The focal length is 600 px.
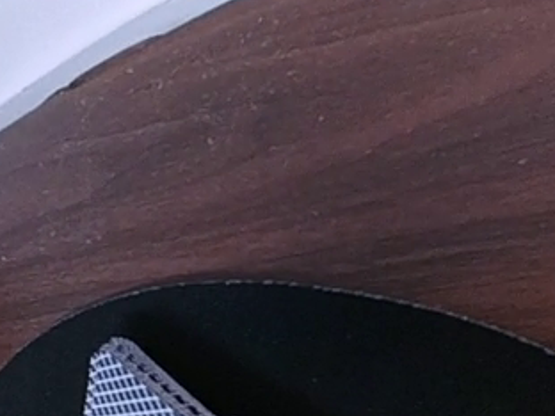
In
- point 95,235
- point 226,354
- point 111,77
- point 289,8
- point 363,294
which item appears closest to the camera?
point 363,294

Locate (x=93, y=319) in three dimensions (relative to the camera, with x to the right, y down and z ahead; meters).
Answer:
(-0.064, 0.038, 0.201)

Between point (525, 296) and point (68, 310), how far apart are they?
16.5 cm

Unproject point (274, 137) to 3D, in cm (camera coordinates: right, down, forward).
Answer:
(-0.1, -2.0, 17.4)

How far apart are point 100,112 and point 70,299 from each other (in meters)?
0.08

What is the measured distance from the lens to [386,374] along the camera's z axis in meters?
0.13

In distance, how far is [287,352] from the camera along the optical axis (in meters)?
0.15

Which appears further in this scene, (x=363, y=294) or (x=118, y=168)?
(x=118, y=168)

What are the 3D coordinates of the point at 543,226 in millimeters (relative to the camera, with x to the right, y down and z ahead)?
(56, 3, 119)

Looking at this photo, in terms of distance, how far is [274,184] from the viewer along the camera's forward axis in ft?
0.55

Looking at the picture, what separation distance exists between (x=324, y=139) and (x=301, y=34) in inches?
1.52

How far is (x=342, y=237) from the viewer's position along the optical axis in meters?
0.15

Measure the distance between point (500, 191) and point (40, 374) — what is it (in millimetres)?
180

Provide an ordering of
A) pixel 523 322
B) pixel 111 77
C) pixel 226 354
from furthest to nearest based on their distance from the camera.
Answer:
pixel 111 77 > pixel 226 354 > pixel 523 322

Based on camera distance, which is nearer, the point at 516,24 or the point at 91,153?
the point at 516,24

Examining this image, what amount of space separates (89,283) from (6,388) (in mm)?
69

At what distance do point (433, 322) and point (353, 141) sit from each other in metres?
0.05

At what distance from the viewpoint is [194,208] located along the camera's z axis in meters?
0.19

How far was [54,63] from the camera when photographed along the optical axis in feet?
0.93

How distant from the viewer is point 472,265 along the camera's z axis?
12.7cm

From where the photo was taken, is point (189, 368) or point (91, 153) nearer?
point (189, 368)

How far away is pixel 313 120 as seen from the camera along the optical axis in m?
0.17

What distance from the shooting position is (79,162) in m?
0.24
